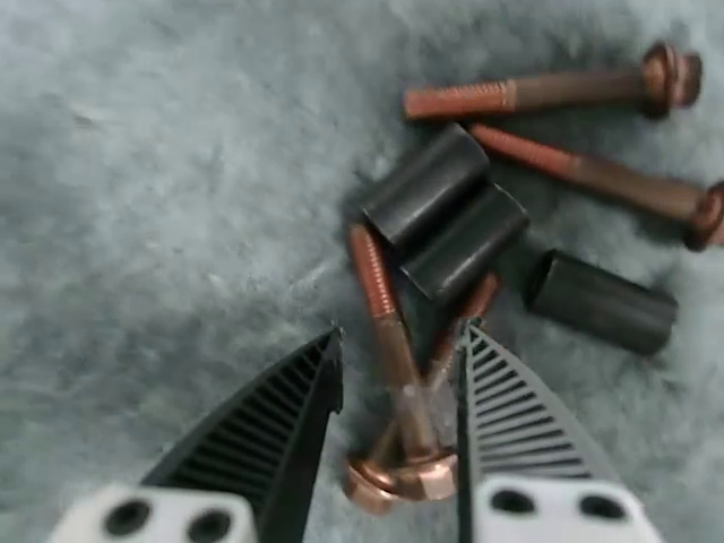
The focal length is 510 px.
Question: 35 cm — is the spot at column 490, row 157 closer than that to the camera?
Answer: yes

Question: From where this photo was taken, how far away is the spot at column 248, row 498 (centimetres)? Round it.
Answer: approx. 8 cm

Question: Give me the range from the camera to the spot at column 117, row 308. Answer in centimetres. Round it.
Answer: approx. 17 cm

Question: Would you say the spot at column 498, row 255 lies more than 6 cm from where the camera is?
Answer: yes

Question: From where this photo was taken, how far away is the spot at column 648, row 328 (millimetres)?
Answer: approx. 140 mm

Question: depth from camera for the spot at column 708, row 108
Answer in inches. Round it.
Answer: approx. 6 in

